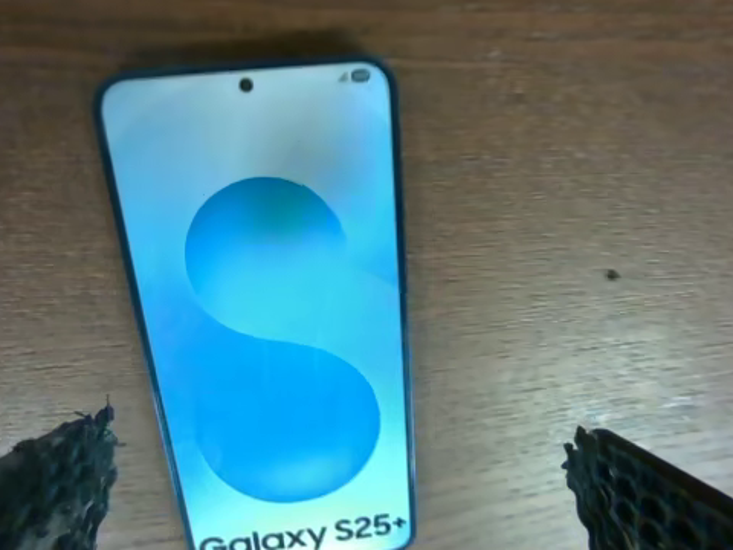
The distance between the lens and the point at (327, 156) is thirteen centimetres.
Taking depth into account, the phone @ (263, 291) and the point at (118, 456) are eight centimetres apart.
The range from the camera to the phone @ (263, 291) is fourteen centimetres.
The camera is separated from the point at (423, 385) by sixteen centimetres.
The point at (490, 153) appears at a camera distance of fifteen centimetres.
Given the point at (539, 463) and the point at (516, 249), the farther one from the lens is the point at (539, 463).
